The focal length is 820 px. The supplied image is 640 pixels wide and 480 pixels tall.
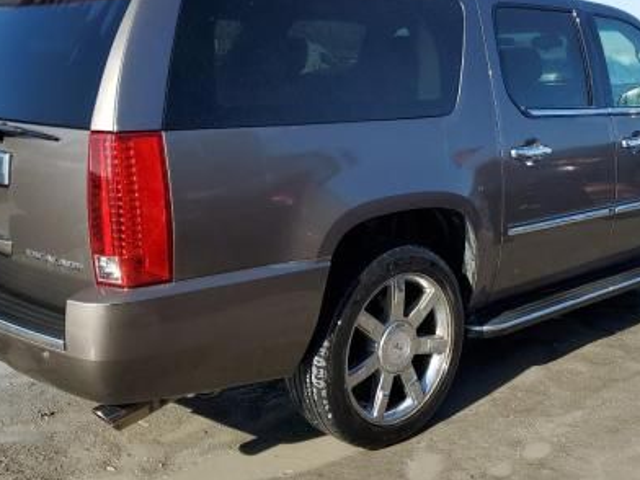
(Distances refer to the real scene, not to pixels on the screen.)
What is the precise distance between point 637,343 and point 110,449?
2.96 m

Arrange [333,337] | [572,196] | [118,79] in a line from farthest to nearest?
1. [572,196]
2. [333,337]
3. [118,79]

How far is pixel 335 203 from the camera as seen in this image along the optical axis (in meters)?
3.01

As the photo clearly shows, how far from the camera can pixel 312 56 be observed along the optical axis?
307cm

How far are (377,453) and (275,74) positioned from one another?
162cm

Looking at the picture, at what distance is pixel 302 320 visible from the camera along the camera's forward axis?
119 inches

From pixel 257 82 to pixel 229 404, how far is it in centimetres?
171

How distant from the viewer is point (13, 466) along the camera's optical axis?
11.0 ft

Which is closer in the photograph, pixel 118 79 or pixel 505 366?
pixel 118 79

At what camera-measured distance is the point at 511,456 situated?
3.40 m

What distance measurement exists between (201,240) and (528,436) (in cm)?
177

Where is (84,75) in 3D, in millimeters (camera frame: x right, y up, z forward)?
(-789, 550, 2752)

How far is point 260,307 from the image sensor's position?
9.43ft

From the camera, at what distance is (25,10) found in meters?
3.20

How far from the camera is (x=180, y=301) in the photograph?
268cm

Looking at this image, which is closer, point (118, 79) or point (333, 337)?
point (118, 79)

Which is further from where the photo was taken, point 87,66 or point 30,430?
point 30,430

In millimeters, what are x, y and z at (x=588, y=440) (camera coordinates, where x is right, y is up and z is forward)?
(1153, -856, 3533)

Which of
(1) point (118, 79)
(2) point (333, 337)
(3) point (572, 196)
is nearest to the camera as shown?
(1) point (118, 79)

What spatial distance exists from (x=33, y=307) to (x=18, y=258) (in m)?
0.18

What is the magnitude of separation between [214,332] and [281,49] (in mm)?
1038

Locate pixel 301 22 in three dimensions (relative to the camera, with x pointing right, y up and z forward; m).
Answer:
(-0.07, 0.82, 3.05)

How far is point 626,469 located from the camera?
10.8 ft
